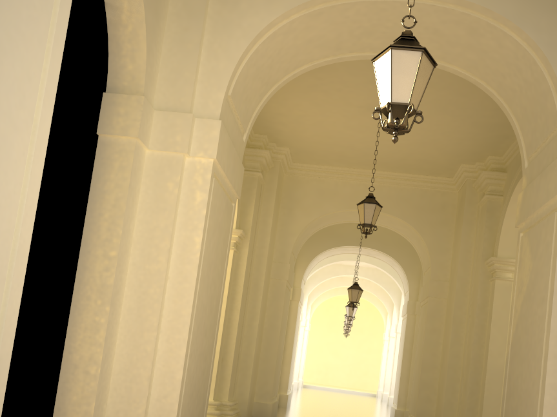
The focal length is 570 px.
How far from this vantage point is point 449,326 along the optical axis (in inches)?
510

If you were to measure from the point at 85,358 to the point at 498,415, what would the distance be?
8.95 m

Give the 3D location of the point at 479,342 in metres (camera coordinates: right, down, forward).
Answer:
(4.32, 2.85, 11.75)

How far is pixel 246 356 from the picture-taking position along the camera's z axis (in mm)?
12958

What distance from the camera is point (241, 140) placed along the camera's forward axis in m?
7.49

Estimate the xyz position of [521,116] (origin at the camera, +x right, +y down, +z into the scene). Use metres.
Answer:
(2.96, -1.10, 7.11)

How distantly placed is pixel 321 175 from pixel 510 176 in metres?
4.71

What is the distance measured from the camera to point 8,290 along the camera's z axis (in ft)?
8.82

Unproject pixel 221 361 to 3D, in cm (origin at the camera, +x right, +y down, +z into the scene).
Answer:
(-128, 337, 1217)

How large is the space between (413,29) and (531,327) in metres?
3.75

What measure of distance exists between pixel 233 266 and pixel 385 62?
8745 mm

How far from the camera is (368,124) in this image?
1216 centimetres

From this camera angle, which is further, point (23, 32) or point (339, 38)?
point (339, 38)

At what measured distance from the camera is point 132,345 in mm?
5668

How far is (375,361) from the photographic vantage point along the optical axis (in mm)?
38942

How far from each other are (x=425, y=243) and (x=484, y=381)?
4102 mm

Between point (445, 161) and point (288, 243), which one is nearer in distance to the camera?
point (445, 161)

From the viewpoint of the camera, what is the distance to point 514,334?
649cm

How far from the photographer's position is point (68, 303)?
18.0ft

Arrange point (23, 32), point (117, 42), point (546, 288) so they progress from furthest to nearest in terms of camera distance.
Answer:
point (117, 42) > point (546, 288) > point (23, 32)

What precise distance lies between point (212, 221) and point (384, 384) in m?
26.0

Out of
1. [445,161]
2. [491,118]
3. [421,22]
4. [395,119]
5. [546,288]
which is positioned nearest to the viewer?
[395,119]

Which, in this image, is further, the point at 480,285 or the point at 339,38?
the point at 480,285
